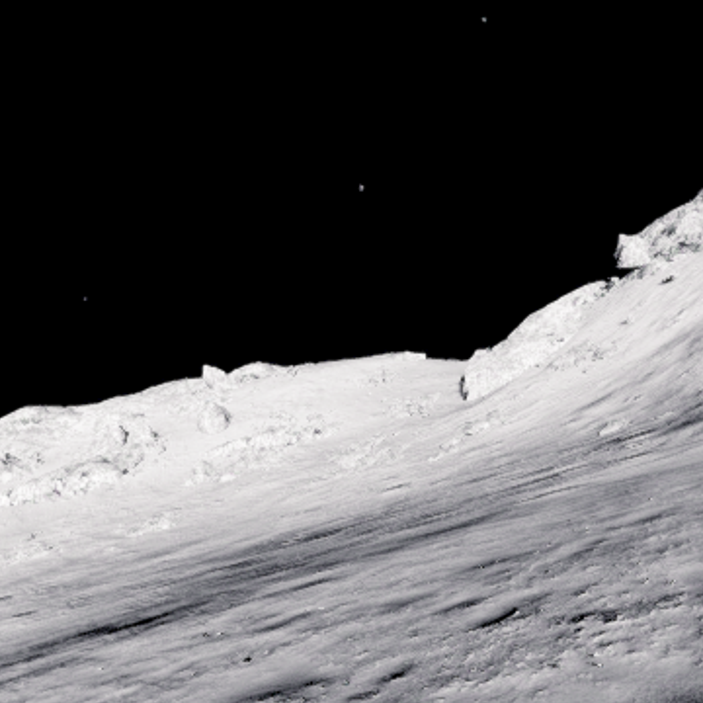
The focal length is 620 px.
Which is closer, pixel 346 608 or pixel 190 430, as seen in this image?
pixel 346 608

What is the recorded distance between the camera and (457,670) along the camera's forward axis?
492cm

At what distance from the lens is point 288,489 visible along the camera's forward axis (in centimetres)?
3945

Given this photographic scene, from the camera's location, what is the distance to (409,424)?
4657cm

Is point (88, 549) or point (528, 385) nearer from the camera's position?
point (88, 549)

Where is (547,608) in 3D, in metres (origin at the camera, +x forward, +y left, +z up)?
(5.91, -1.94, -2.56)

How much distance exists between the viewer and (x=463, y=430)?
39705mm

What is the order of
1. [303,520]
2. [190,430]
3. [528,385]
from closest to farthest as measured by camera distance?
[303,520] < [528,385] < [190,430]

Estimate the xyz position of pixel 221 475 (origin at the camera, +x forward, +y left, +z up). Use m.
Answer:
(44.95, 9.38, -9.25)

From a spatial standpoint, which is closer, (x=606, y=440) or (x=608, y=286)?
(x=606, y=440)

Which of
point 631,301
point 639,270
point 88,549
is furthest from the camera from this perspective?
point 639,270

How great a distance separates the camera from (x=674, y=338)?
36418mm

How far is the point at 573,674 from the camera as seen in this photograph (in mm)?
4185

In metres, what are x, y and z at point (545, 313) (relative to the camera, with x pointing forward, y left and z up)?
(54.88, -17.08, 3.01)

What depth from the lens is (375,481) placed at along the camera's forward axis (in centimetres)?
3448

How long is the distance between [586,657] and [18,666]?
12.7m

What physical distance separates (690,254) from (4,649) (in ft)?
165

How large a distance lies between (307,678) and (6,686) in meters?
8.09

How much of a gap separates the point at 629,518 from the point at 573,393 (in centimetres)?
2929

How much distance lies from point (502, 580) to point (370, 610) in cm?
187

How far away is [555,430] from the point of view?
31754mm

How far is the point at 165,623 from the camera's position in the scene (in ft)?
40.9

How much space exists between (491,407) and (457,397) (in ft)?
23.1
